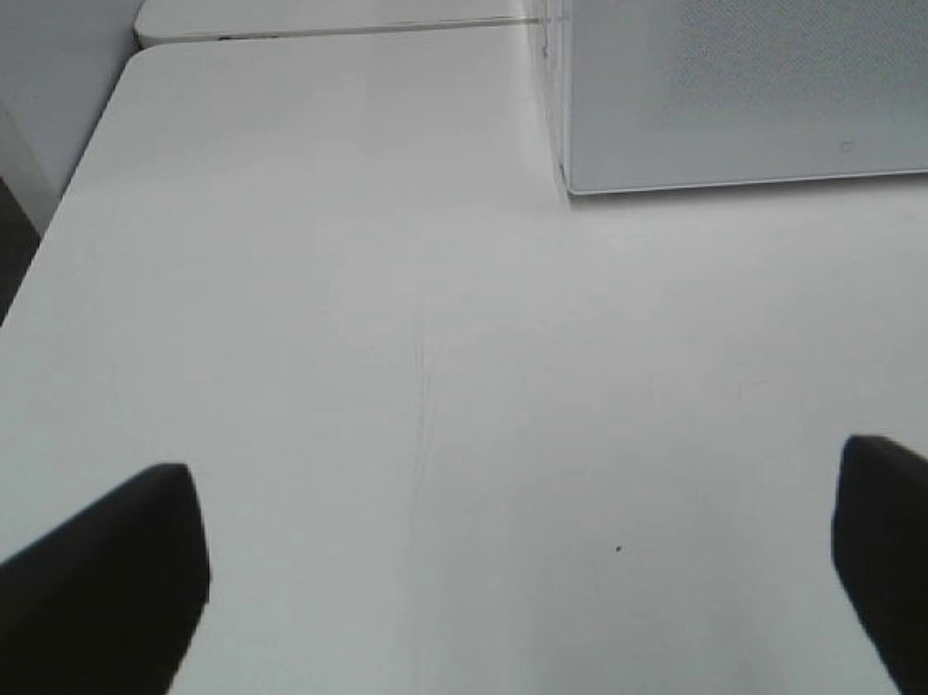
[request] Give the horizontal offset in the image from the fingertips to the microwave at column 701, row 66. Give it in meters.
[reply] Right 0.105 m
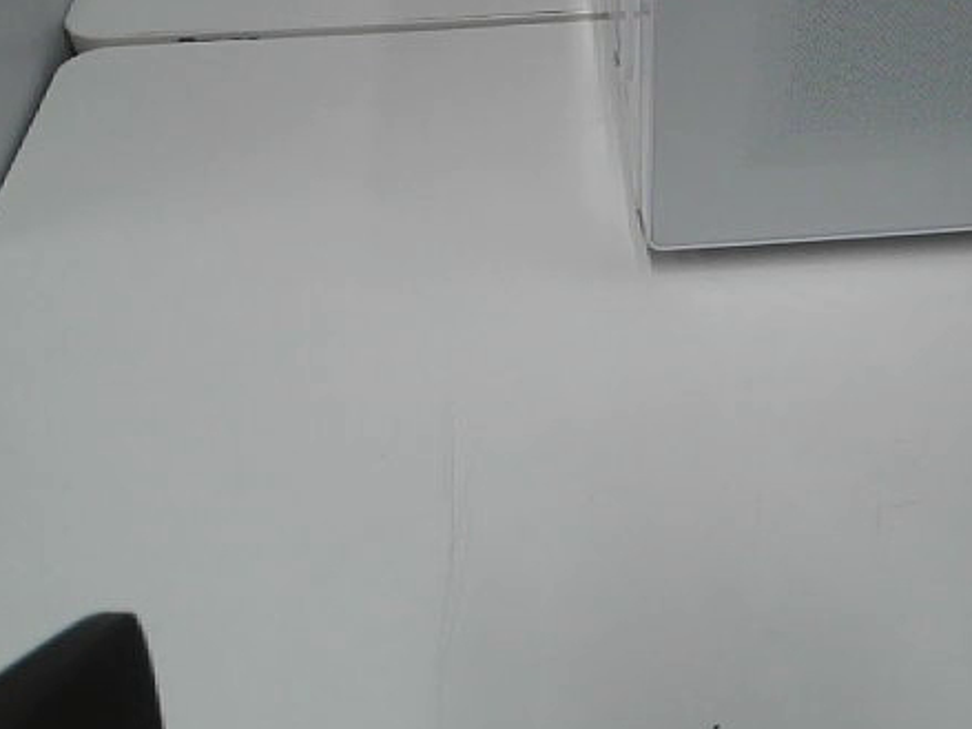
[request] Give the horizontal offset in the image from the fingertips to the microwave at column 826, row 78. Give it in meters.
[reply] Right 0.105 m
